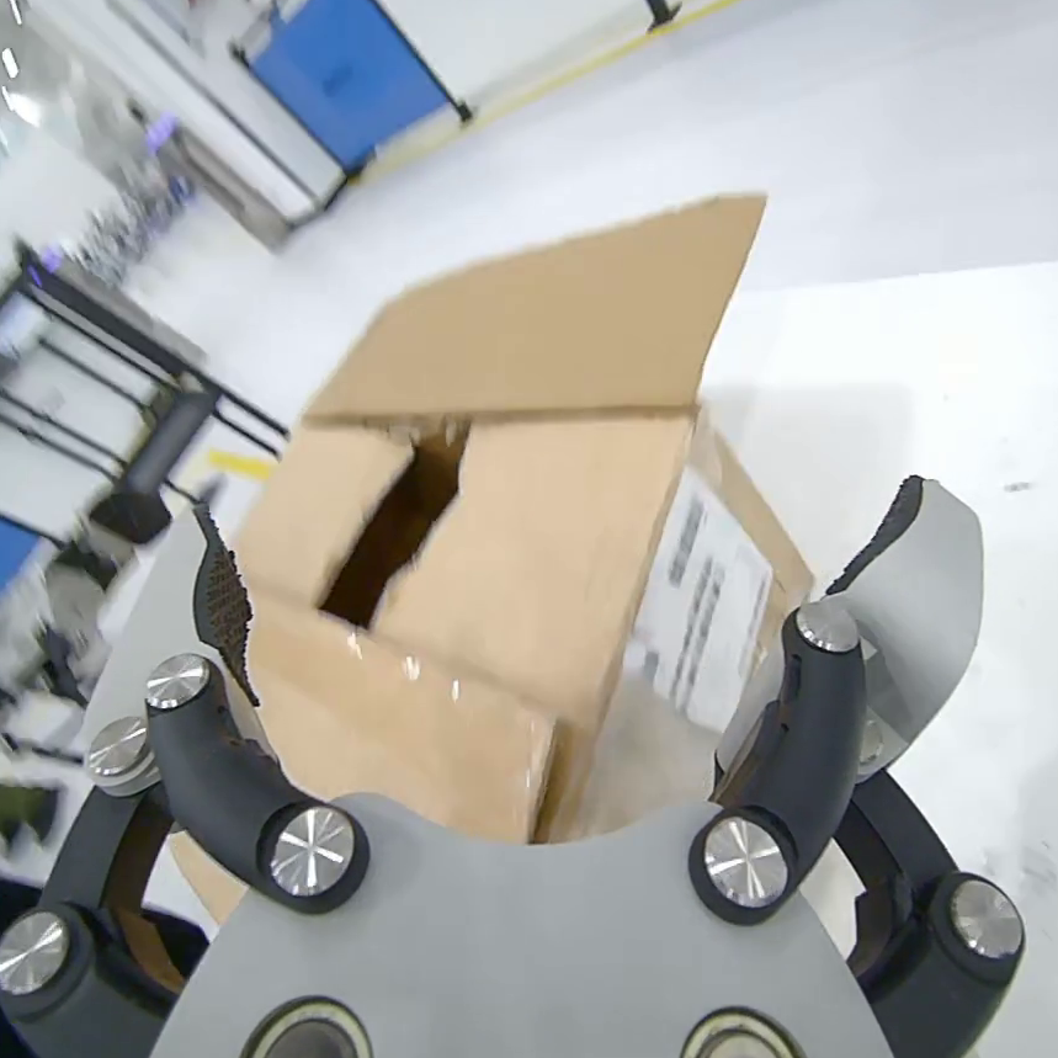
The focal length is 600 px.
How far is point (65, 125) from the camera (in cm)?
416.4
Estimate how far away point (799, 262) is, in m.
1.387
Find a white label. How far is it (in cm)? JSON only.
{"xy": [701, 594], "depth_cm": 21.5}
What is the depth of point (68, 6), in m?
2.927
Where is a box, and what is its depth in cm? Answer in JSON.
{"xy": [487, 562], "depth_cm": 23.9}
